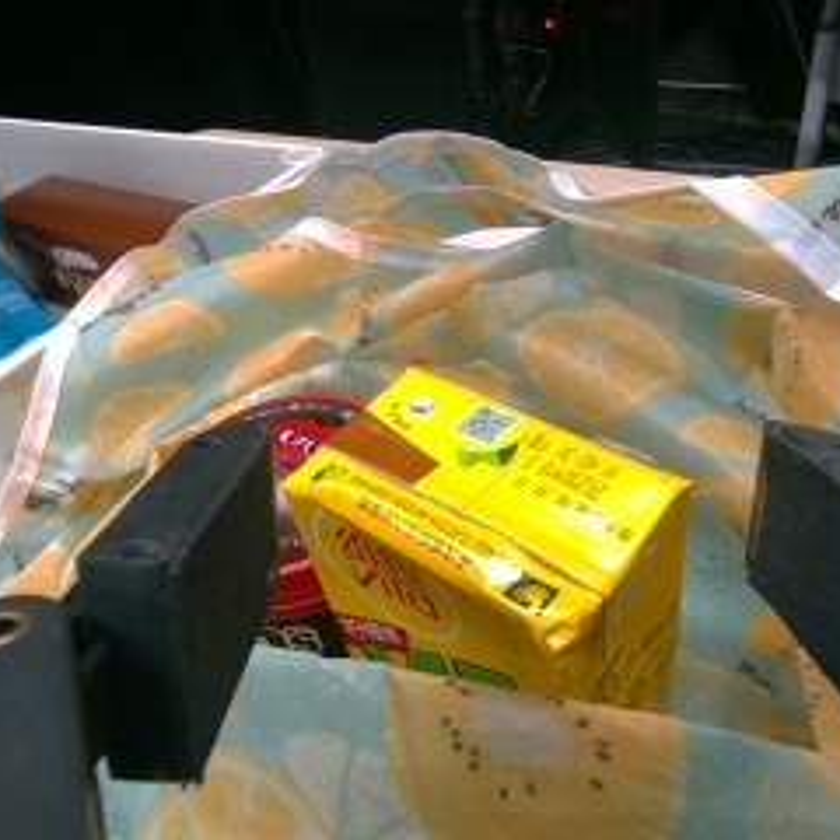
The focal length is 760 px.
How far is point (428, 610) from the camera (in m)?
0.129
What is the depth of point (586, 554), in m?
0.118
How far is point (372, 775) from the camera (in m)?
0.128
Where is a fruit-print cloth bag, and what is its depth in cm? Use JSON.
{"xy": [652, 323], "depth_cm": 20.1}
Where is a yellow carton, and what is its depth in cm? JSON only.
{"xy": [491, 533], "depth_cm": 12.3}
